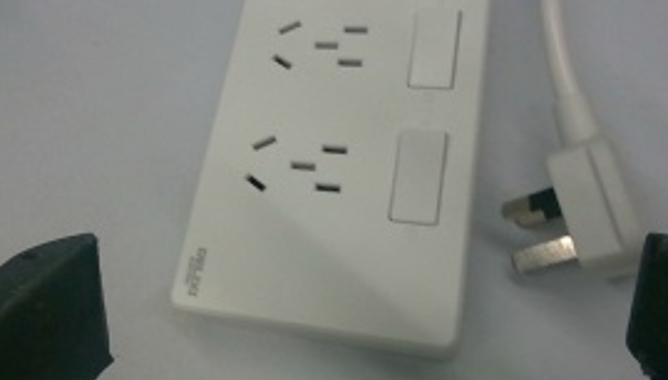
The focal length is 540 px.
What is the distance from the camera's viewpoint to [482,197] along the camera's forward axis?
179 millimetres

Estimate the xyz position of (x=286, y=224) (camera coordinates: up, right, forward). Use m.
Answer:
(-0.011, -0.014, 0.162)

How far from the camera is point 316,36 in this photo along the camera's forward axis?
185 mm

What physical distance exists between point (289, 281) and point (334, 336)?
0.02m

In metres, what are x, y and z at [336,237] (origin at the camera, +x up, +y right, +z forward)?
(-0.014, 0.001, 0.157)

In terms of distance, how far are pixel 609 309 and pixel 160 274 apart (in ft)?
0.48

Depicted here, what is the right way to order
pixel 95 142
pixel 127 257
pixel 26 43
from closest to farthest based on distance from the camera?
pixel 127 257, pixel 95 142, pixel 26 43

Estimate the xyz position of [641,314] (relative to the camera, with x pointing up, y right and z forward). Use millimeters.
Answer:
(-20, 49, 87)

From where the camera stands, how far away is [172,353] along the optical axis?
0.591 ft

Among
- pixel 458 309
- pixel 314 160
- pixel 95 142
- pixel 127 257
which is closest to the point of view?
pixel 458 309

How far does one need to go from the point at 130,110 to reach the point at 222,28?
0.169 ft

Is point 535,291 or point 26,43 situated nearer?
point 535,291

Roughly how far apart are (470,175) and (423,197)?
1.5 cm

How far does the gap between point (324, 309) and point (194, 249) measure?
0.149ft

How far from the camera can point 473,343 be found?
6.39 inches

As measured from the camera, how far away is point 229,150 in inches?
6.89

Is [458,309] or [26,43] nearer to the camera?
[458,309]

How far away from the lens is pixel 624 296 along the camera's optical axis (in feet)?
0.52

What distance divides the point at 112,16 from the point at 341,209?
15.9cm

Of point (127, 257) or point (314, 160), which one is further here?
point (127, 257)

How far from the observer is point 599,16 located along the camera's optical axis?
0.20m

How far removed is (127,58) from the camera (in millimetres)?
234

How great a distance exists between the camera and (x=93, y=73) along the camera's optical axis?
23.5 cm
